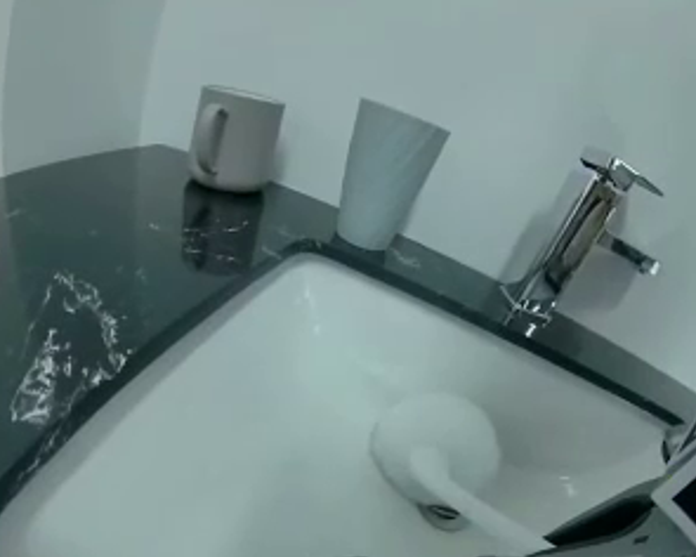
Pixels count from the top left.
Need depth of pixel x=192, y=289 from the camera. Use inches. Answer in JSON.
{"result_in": 9.1}
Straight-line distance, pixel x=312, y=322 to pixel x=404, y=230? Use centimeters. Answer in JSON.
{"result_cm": 18.1}
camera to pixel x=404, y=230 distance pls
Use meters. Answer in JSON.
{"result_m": 0.443}
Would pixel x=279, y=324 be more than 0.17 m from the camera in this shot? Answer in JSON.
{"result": true}
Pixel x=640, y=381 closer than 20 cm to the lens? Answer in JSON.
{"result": false}
